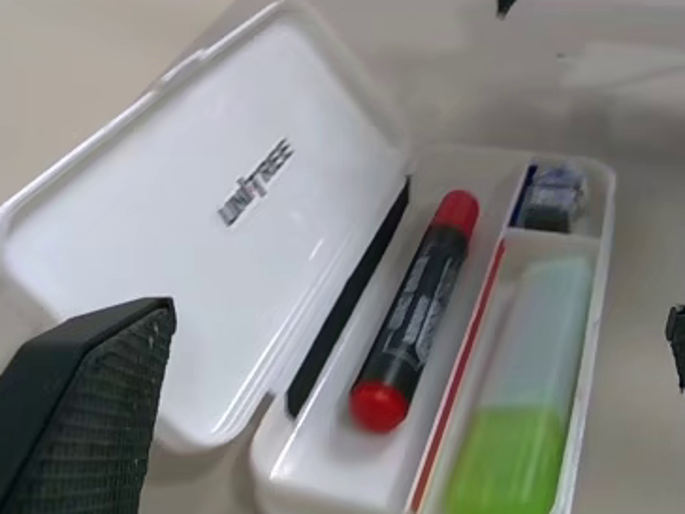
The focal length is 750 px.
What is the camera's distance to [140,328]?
3.61 inches

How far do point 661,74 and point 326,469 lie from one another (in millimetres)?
322

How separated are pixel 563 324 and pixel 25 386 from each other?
0.639 feet

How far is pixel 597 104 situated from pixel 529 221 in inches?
5.40

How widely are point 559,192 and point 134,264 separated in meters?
0.176

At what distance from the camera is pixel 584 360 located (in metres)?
0.231

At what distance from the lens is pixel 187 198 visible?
0.226 m

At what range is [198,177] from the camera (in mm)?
233

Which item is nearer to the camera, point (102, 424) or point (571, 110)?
point (102, 424)

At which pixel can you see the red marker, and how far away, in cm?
[413, 305], 24.8 cm

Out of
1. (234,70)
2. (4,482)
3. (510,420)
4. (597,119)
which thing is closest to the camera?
(4,482)

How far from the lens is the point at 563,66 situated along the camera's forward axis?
1.431ft

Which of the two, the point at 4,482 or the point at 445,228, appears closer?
the point at 4,482

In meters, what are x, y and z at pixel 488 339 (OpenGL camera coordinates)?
(0.050, -0.029, -0.252)

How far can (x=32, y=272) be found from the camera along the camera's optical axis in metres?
0.179

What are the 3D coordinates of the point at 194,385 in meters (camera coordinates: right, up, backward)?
(-0.040, -0.035, -0.200)

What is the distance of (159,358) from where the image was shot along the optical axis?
0.327 ft

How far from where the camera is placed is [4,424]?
0.066 metres
